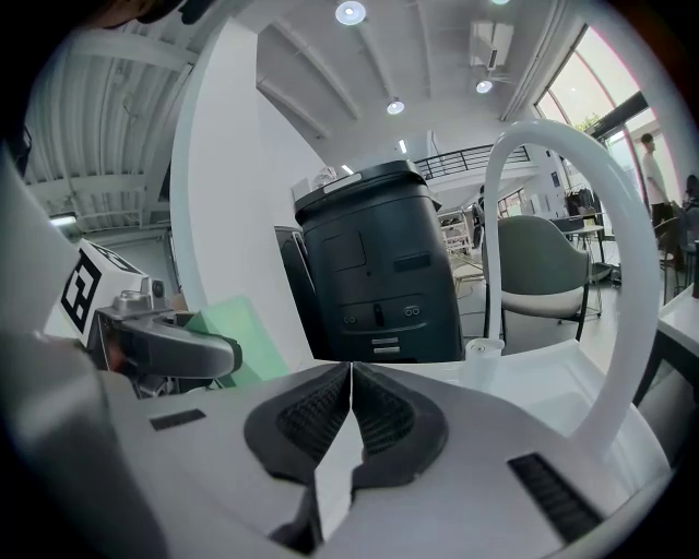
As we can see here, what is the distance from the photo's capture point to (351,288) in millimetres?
590

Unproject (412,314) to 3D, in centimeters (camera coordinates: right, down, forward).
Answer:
(20.8, 11.9, 54.0)

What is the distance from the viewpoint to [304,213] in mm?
584

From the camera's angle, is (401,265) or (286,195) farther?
(286,195)

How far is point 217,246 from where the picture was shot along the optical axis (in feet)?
0.986

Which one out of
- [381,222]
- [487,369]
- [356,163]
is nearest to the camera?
[487,369]

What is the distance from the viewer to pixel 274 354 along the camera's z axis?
0.431 ft

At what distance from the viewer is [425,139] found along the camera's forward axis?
4.267 meters

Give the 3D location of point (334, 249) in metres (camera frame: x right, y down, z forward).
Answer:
(-0.061, -0.112, 0.585)

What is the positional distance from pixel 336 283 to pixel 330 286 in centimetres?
3.2

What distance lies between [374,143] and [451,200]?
3.317 meters

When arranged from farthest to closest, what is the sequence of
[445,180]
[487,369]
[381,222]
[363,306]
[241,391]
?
[445,180] > [363,306] > [381,222] > [487,369] > [241,391]

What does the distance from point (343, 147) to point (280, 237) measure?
19.709 ft

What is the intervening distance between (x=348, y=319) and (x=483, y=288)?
215.3cm

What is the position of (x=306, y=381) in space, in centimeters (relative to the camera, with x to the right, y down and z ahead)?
(-2.4, 5.3, 7.6)

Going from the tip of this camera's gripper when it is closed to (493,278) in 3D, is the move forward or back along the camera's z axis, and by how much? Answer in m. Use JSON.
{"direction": "forward", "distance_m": 0.072}

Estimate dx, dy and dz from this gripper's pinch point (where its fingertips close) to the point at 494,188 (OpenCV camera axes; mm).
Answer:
(153, -148, 18)

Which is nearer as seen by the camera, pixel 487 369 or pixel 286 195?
pixel 487 369

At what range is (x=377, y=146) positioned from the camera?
470.8 centimetres

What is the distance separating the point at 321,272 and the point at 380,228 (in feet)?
0.899

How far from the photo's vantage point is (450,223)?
4.969 meters

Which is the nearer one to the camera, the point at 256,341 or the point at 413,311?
the point at 256,341

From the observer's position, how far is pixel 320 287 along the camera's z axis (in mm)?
646

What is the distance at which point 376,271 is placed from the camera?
54.7 centimetres

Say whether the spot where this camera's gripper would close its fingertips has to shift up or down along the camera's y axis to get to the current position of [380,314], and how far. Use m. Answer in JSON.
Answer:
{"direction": "down", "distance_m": 0.070}

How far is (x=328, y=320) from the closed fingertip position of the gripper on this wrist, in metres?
0.572

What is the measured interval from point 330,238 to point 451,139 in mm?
6470
